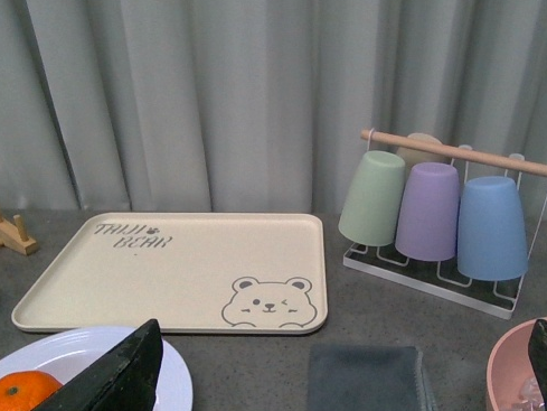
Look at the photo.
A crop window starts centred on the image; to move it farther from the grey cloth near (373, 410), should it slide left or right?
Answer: left
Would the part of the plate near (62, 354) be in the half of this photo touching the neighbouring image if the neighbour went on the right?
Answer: no
